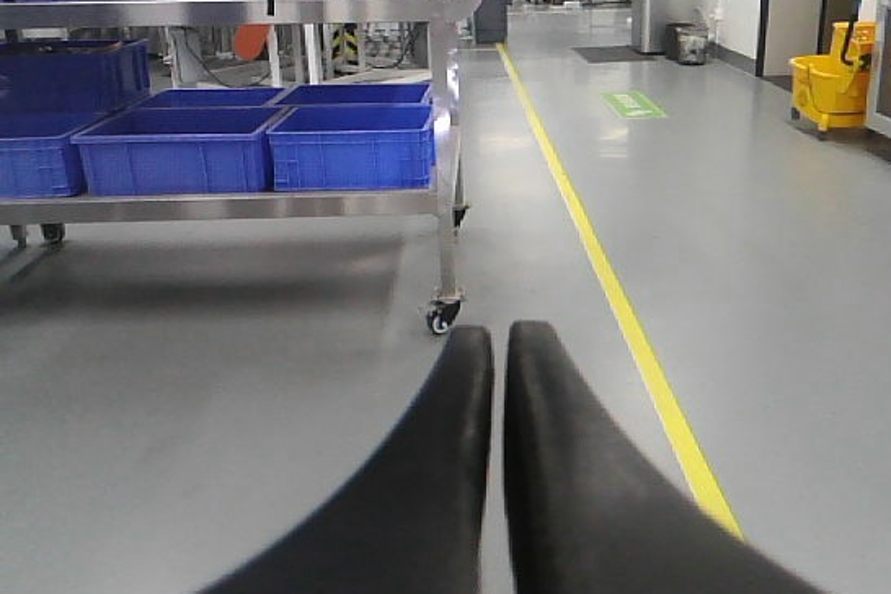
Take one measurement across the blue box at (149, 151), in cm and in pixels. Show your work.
Physical span ≈ 45.0 cm
Edge pixels: (80, 151), (268, 151)
Apparent span = 268 − 80 = 188 px
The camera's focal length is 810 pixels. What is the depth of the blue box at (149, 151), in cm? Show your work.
Depth = focal length × physical span ÷ apparent span = 810 × 45.0 ÷ 188 = 193.9 cm
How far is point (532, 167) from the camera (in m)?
3.487
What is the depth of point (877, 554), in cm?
136.5
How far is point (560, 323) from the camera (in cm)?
213.7
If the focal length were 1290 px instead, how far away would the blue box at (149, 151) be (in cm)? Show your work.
Depth = focal length × physical span ÷ apparent span = 1290 × 45.0 ÷ 188 = 308.8 cm
